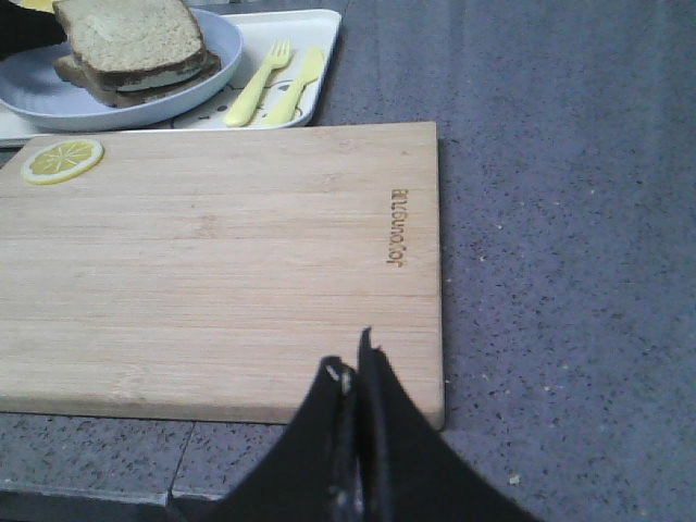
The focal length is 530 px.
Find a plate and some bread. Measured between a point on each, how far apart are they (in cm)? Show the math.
Plate: pixel (33, 91), depth ≈ 51.7 cm
Bread: pixel (132, 44), depth ≈ 47.0 cm
Gap across the image ≈ 11.7 cm
Depth gap = 51.7 - 47.0 = 4.7 cm
Distance = √(gap across the image² + depth gap²) = √(11.7² + 4.7²) = 12.6 cm
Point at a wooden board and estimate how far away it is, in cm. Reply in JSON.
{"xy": [182, 282], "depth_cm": 29.7}
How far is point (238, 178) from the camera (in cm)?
36.8
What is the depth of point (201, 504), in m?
0.23
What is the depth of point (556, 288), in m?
0.29
